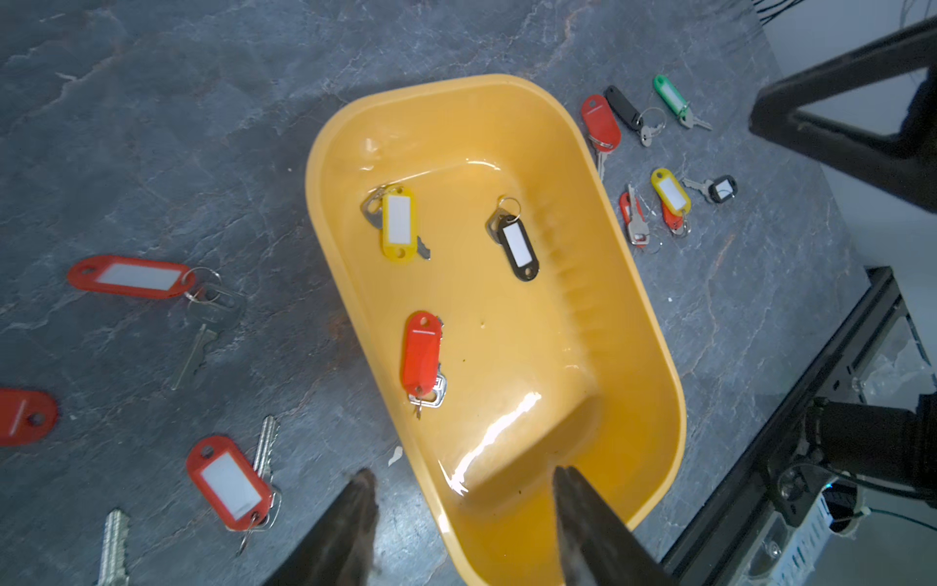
To grab the black-tagged key at (512, 235) from the side while staying clear of the red-tagged key at (238, 495), approach from its left or right side, camera's view?
Answer: right
Suppose someone pokes the red-tagged key at (238, 495) so it slides left in the picture; does it go toward the centre or away from the centre of the frame?
Answer: away from the centre
If a flashlight at the black-tagged key at (512, 235) were aimed straight at the yellow tag at (665, 184), which way across the photo would its beam point, left or right?
Answer: right
Should the camera pan left to bring the yellow tag at (665, 184) to the centre of the shot?
Answer: no
If a depth map placed the red-tagged key at (238, 495) at the distance where the yellow tag at (665, 184) really is, would the mapped distance for the red-tagged key at (238, 495) be too high or too low?
Answer: too high
